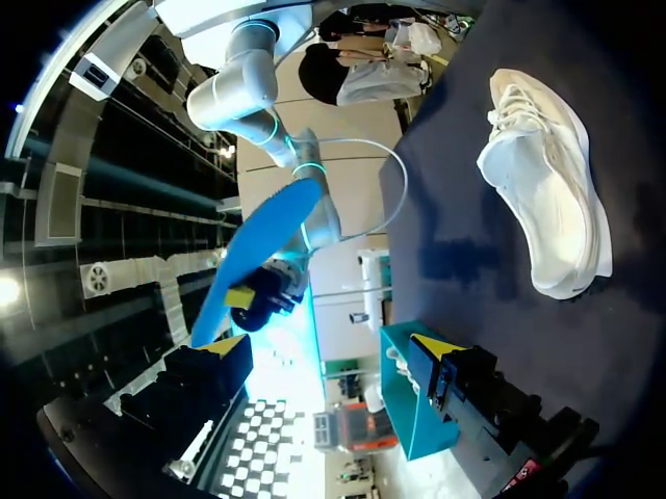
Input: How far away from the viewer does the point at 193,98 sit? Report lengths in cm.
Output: 28.5 cm
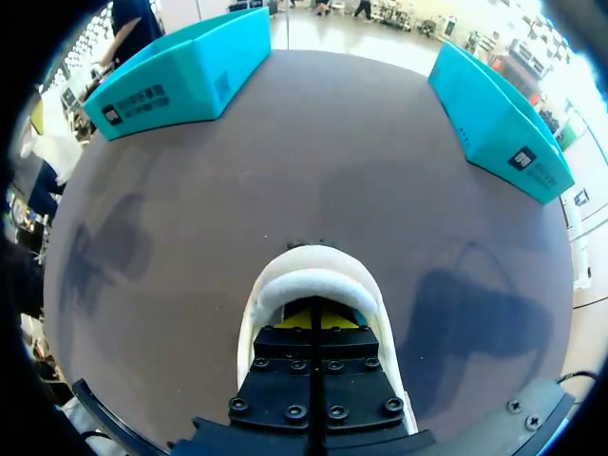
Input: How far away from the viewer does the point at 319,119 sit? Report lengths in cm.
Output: 24.8 cm
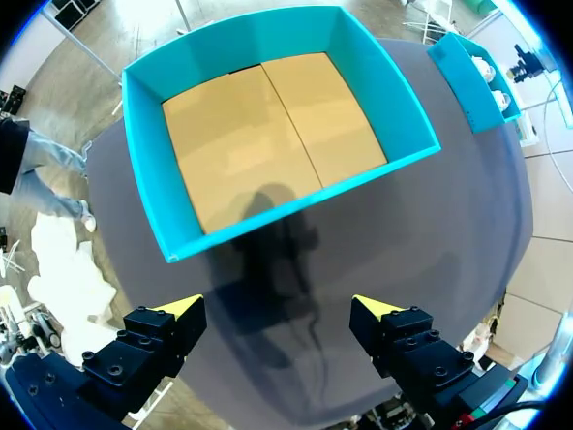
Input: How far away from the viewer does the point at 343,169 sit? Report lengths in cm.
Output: 34.0 cm
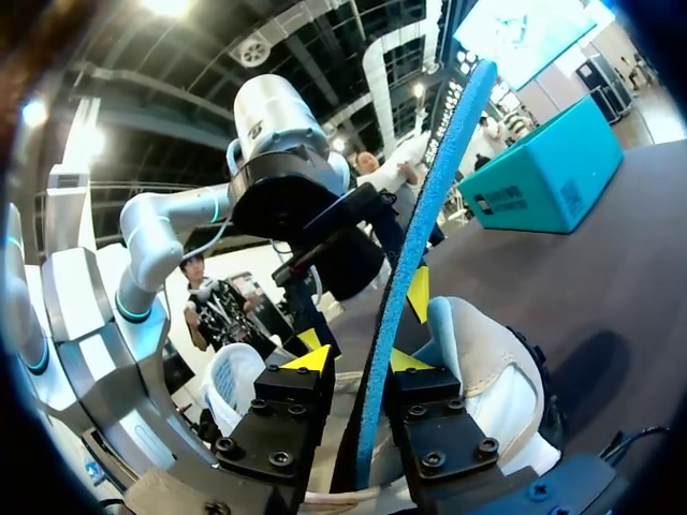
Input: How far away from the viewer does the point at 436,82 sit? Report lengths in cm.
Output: 476.8 cm
